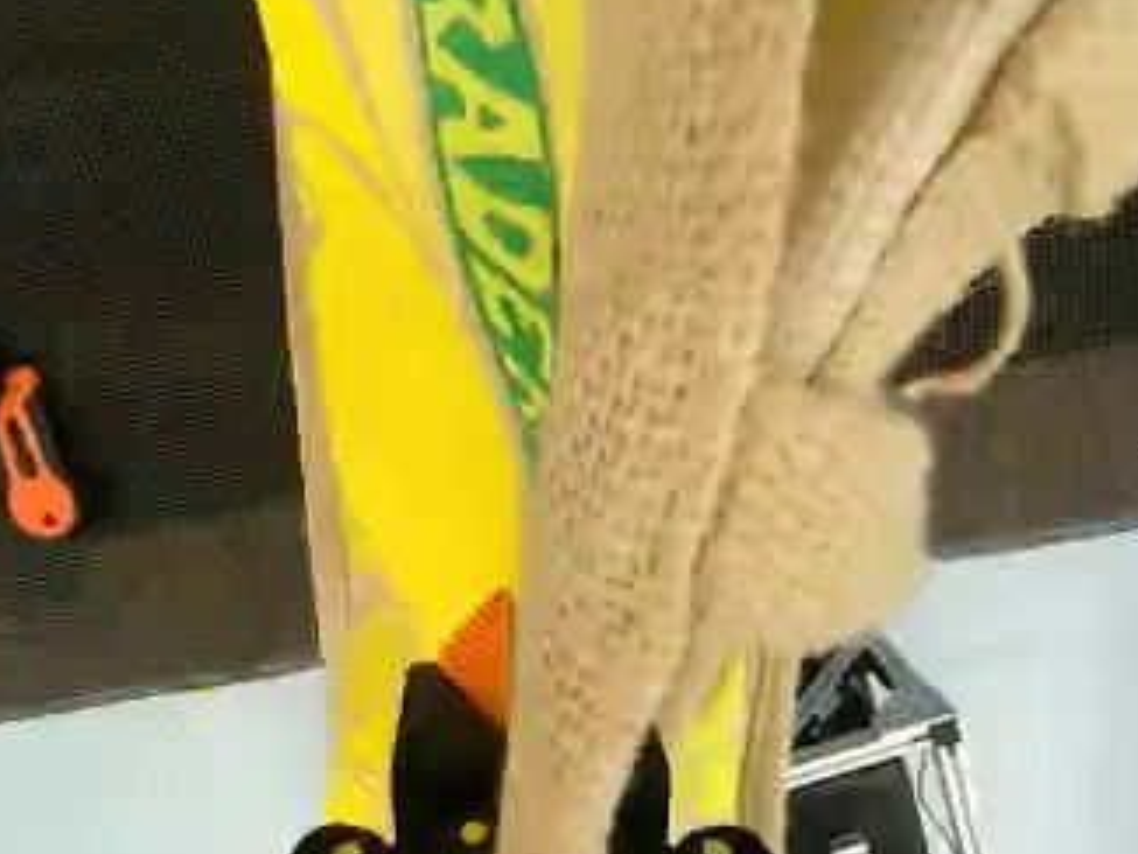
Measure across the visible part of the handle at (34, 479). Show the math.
Real span ≈ 9.8 cm
Edge pixels: (4, 375), (51, 536)
Apparent span = √((51 − 4)² + (536 − 375)²) = 168 px
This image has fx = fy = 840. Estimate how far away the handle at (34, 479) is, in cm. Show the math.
Depth = focal length × real span ÷ apparent span = 840 × 9.8 ÷ 168 = 49.0 cm
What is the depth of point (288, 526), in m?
0.523
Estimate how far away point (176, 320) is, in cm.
48.2
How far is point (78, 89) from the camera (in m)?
0.443
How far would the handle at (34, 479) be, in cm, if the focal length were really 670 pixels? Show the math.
Depth = focal length × real span ÷ apparent span = 670 × 9.8 ÷ 168 = 39.1 cm
